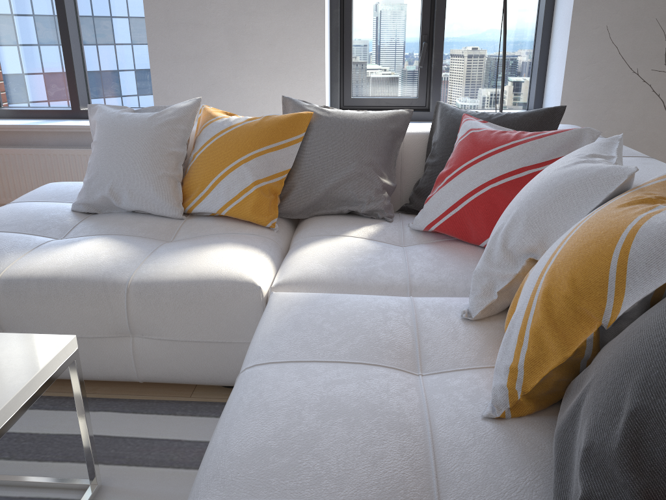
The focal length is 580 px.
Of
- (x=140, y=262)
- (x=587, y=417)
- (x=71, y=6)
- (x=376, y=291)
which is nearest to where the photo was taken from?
(x=587, y=417)

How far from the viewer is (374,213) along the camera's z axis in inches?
87.4

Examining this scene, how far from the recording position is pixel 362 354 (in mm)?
1283

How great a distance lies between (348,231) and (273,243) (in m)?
0.27

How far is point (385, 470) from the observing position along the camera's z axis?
0.94m

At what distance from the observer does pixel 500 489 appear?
90 centimetres

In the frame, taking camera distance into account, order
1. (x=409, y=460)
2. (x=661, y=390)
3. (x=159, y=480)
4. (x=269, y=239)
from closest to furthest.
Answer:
(x=661, y=390), (x=409, y=460), (x=159, y=480), (x=269, y=239)

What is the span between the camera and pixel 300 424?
103cm

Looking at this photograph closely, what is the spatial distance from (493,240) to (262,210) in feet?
3.20

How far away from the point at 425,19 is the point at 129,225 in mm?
2264

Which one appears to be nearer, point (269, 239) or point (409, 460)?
point (409, 460)

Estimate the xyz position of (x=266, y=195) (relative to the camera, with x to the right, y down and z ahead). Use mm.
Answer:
(-248, -204, 2164)

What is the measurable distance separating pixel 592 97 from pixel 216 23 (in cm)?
210

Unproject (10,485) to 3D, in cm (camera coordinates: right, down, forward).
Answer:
(-82, 60, 147)

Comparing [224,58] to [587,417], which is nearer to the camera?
[587,417]

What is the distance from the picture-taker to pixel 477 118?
214 centimetres

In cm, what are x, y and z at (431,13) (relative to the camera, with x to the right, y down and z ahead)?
(60, -142, 348)

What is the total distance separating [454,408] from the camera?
109 centimetres

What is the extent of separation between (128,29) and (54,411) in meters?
2.71

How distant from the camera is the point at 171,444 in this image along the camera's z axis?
163cm

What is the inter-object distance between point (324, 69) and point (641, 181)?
206cm

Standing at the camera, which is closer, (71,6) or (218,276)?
(218,276)

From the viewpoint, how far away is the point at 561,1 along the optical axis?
320 centimetres
